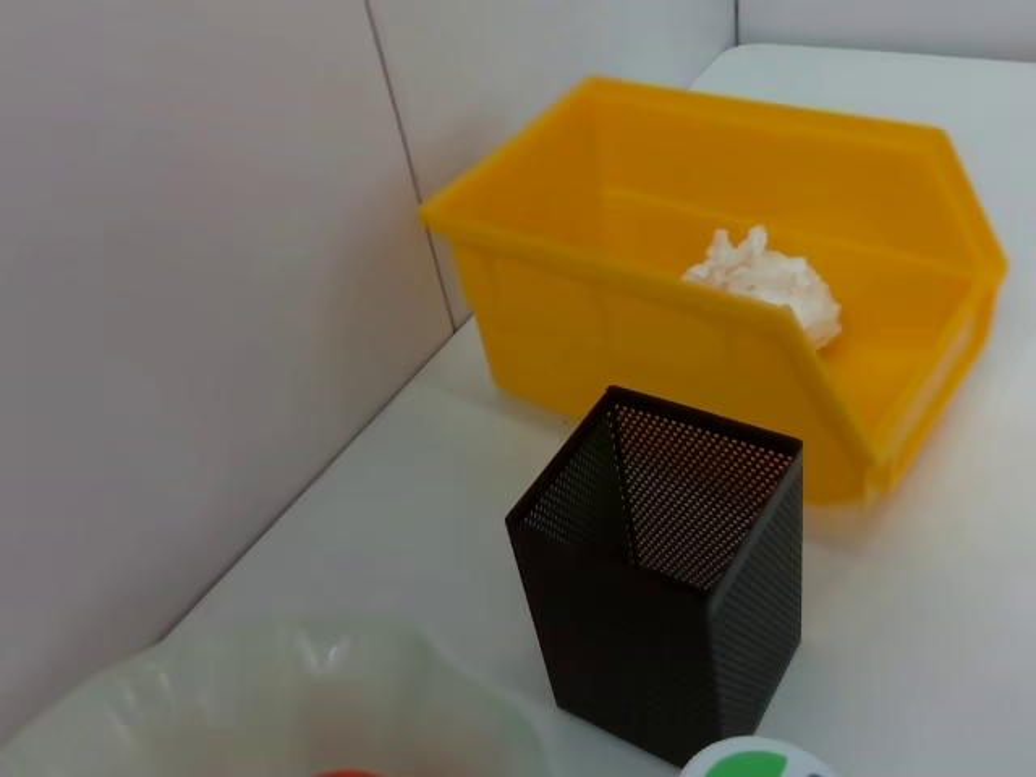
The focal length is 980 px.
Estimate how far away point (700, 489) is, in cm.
35.9
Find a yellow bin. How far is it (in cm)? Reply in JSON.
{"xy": [577, 227], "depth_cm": 53.3}
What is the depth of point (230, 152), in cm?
40.8
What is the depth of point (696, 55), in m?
0.753
